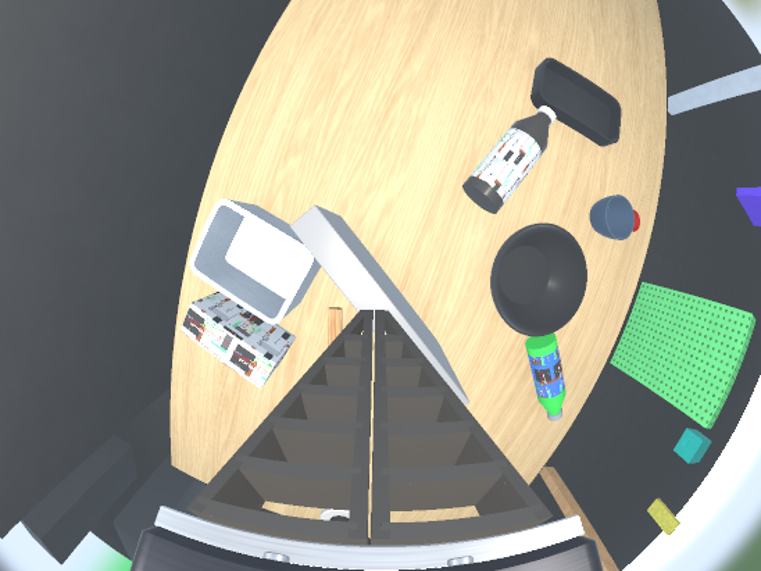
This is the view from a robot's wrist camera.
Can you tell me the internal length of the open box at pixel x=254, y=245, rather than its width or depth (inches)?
5.2 inches

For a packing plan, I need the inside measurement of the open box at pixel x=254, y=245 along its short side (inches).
3.6 inches

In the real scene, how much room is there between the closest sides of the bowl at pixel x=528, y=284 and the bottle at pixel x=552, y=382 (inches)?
0.9 inches

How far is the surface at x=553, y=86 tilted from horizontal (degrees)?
0 degrees

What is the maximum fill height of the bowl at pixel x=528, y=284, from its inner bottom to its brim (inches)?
2.3 inches

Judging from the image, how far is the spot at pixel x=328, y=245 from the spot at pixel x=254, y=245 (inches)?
8.9 inches

